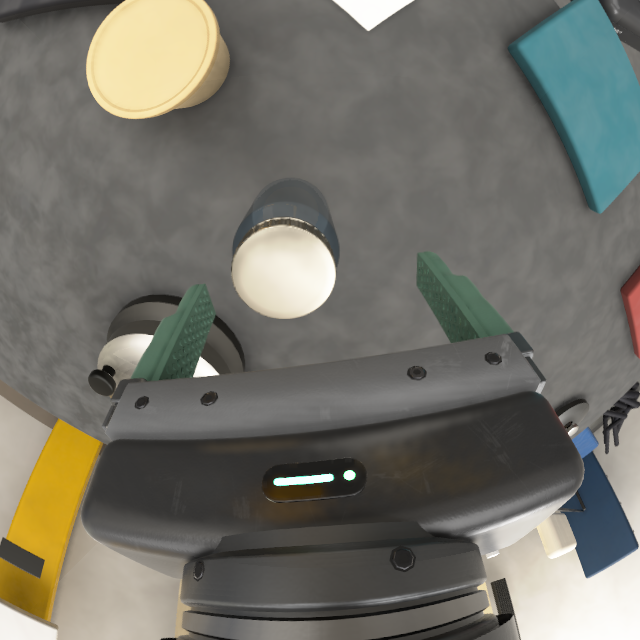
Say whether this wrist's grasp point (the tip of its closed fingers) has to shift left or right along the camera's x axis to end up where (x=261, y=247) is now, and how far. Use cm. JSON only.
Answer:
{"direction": "left", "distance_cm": 3.0}

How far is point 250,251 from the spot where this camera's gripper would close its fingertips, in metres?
0.04

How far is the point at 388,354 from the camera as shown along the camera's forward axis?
0.08 metres

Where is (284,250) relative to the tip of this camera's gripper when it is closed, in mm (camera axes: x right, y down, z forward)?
(-17, -21, 17)

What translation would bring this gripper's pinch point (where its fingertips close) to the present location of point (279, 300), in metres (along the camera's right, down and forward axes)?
(-0.022, 0.007, 0.036)

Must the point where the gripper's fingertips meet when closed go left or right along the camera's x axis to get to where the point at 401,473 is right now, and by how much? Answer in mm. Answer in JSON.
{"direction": "right", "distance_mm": 19}

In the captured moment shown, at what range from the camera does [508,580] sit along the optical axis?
7.191ft

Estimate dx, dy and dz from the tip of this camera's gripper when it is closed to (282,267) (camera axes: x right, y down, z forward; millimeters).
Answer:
(-18, -12, 23)

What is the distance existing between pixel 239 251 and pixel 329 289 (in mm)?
60

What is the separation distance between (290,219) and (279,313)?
61mm

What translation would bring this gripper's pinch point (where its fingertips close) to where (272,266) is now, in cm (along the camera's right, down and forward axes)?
(-2.4, -1.3, 2.2)

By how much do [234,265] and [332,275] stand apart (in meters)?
0.06

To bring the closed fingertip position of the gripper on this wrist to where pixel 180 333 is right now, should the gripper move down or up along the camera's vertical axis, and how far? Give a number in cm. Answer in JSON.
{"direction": "down", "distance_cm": 2.5}

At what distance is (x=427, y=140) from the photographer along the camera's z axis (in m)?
0.26

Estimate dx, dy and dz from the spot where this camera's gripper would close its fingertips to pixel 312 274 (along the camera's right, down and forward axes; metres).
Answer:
(-0.001, -0.008, 0.027)

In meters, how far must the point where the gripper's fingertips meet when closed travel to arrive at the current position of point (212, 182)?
0.19

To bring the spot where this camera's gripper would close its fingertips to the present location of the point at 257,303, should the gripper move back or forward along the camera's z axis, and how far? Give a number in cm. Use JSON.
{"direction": "forward", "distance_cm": 3.6}

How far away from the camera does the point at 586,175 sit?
0.25 metres

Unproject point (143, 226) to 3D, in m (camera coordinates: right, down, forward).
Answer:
(-0.192, -0.102, 0.297)

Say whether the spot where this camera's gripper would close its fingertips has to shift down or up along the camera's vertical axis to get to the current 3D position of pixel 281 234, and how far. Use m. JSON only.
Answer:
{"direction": "up", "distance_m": 0.029}
